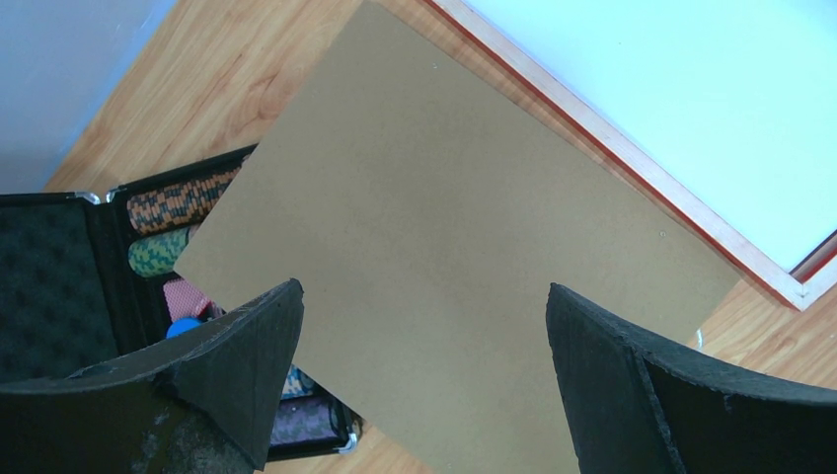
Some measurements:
- How far is the plain brown board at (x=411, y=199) from where the picture was taken in inches?
= 14.9
- Does the end effector need a leftward or rightward shift to align with the plain brown board?
= left
